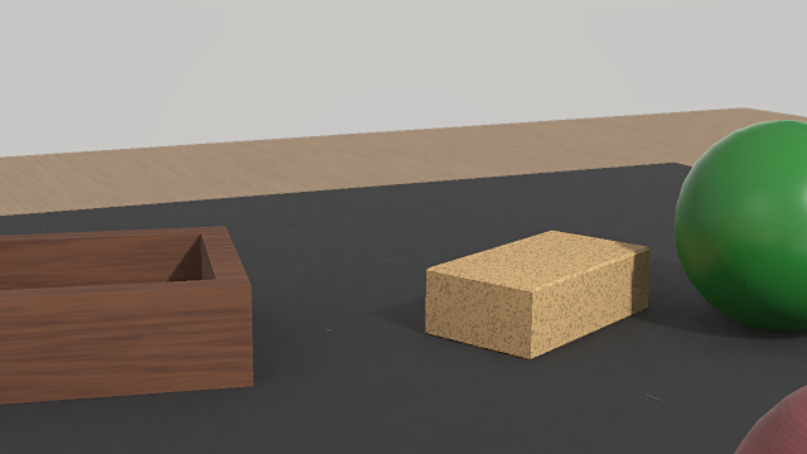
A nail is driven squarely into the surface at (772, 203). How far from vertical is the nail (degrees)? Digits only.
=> 65
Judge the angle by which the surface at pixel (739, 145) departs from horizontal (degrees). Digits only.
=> 36
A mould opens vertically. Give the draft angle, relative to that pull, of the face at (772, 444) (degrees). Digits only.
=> 40
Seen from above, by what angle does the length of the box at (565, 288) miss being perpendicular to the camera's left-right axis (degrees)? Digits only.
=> 39
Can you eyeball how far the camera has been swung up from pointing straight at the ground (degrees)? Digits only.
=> 78
